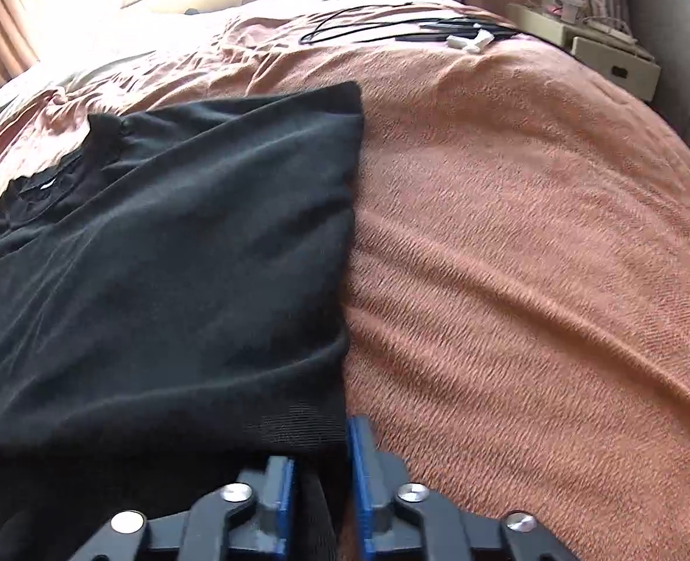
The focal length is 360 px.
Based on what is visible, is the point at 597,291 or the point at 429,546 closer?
the point at 429,546

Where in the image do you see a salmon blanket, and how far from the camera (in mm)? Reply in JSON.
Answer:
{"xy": [560, 265], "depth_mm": 139}

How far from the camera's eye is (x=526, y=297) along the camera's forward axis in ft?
0.437

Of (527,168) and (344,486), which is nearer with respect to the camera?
(344,486)

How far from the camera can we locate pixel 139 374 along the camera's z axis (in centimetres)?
12.0

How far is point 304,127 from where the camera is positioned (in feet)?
0.660

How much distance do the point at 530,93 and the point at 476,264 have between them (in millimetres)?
133

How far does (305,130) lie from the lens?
0.641 feet

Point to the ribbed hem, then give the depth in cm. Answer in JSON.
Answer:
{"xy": [297, 423], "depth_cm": 10.8}

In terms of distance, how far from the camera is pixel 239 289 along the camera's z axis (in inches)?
5.58

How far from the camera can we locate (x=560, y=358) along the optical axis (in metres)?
0.119

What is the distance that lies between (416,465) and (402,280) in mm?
73

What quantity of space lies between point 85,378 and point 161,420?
4.9cm

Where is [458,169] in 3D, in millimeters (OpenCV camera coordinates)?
(60, -60, 182)

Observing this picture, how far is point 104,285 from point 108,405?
0.059 m

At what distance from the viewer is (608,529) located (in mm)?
80

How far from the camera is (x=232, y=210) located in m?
0.162

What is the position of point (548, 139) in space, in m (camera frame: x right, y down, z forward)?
(0.119, -0.087, 0.180)

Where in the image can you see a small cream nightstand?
(613, 63)

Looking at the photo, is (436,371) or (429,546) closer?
(429,546)
